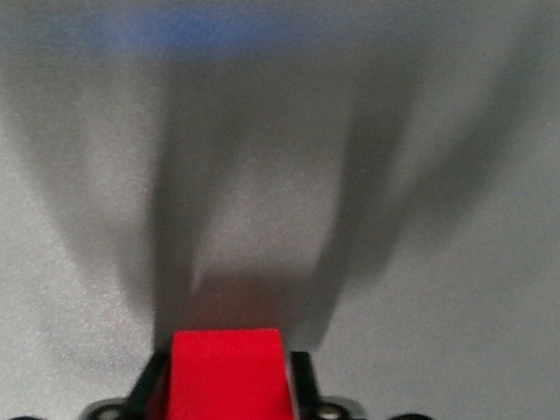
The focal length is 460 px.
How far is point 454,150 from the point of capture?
0.125 m

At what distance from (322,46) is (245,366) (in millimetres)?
93

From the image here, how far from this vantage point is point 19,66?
0.316 feet

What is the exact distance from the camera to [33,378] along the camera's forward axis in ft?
0.488

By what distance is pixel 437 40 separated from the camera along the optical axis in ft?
0.353

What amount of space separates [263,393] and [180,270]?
0.043 m

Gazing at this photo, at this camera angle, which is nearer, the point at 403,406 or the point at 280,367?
the point at 280,367

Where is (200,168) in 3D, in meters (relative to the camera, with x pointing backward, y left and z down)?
(-0.116, 0.021, -0.011)

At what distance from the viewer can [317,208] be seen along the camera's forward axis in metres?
0.128

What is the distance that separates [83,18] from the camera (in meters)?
0.093

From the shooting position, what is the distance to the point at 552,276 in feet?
0.517

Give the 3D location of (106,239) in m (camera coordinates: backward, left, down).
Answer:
(-0.124, 0.048, 0.008)

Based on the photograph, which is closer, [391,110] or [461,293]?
[391,110]

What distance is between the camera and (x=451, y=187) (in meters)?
0.131

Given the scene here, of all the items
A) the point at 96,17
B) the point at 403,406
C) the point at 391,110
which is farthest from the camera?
the point at 403,406

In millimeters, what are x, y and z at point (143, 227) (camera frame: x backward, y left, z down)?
(-123, 38, 5)

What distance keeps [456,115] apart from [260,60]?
5.3 cm

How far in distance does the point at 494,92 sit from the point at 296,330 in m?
0.093

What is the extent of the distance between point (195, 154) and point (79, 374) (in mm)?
94

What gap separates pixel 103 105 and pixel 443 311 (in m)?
0.127

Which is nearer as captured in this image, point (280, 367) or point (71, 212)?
point (71, 212)

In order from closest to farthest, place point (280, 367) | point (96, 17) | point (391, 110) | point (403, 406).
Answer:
point (96, 17) → point (391, 110) → point (280, 367) → point (403, 406)

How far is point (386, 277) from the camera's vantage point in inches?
5.76
